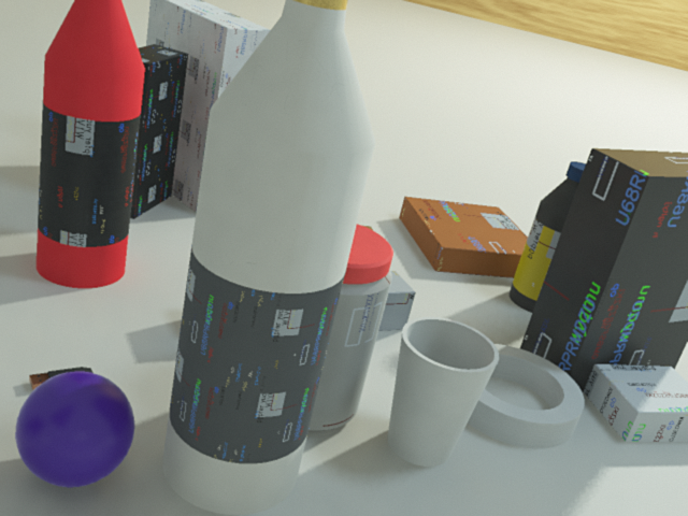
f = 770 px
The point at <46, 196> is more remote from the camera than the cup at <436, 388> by 125 mm.
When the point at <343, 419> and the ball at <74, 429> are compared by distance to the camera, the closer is the ball at <74, 429>.
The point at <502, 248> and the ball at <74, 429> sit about 553 mm from each other.
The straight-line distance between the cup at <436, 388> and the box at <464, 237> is 386 mm.
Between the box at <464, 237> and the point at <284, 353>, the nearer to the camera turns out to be the point at <284, 353>.
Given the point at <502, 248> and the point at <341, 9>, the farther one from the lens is the point at <502, 248>.
